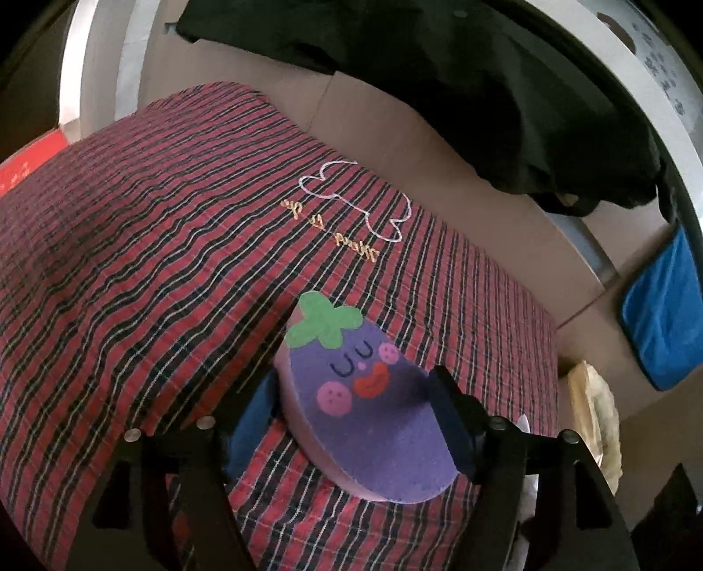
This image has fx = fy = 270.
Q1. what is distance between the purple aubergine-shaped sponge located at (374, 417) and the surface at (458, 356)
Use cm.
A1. Around 11 cm

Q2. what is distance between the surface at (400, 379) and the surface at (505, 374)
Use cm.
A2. Around 14 cm

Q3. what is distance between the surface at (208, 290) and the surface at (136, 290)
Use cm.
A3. Around 4 cm

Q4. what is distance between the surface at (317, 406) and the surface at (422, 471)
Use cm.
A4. Around 5 cm

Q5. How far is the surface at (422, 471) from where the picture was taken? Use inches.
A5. Around 4 in

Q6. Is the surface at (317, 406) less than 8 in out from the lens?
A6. Yep

